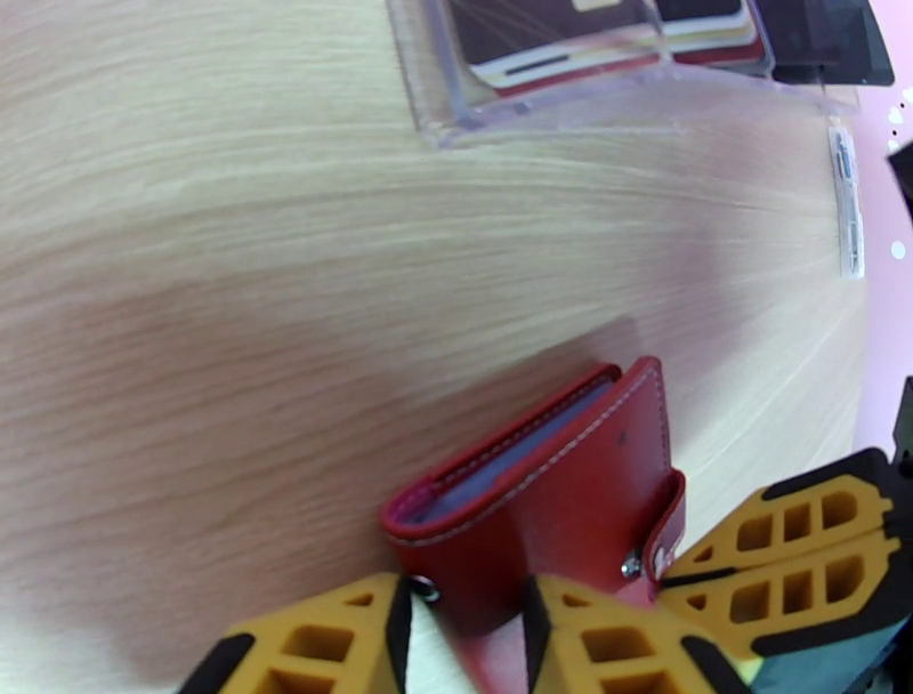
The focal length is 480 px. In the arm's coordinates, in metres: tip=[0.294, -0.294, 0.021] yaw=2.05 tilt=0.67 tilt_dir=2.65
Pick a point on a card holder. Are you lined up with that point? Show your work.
Card holder: pixel (558, 502)
Spot straight below the gripper: (471, 590)
Error right in the image ≈ 0.018 m
Error up in the image ≈ 0.018 m
Image right, in the arm's axes = (cos(yaw), sin(yaw)) = (cos(2.05), sin(2.05)) = (-0.461, 0.887)
Image up, in the arm's axes = (-sin(yaw), cos(yaw)) = (-0.887, -0.461)
Move = error right * image right + error up * image up = 0.018 * (-0.461, 0.887) + 0.018 * (-0.887, -0.461) = (-0.024, 0.008) m
Target = tip + move = (0.294, -0.294) + (-0.024, 0.008) = (0.270, -0.286) m
Distance to move = sqrt((-0.024)^2 + 0.008^2) = 0.025 m
Lined up (within 0.02 m)? 0.025 >= 0.02, so no
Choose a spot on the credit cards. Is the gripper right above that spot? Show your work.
Credit cards: pixel (592, 53)
Spot straight below the gripper: (471, 590)
Error right in the image ≈ 0.012 m
Error up in the image ≈ 0.103 m
Image right, in the arm's axes = (cos(yaw), sin(yaw)) = (cos(2.05), sin(2.05)) = (-0.461, 0.887)
Image up, in the arm's axes = (-sin(yaw), cos(yaw)) = (-0.887, -0.461)
Move = error right * image right + error up * image up = 0.012 * (-0.461, 0.887) + 0.103 * (-0.887, -0.461) = (-0.097, -0.037) m
Target = tip + move = (0.294, -0.294) + (-0.097, -0.037) = (0.197, -0.331) m
Distance to move = sqrt((-0.097)^2 + (-0.037)^2) = 0.104 m
Lined up (within 0.02 m)? 0.104 >= 0.02, so no
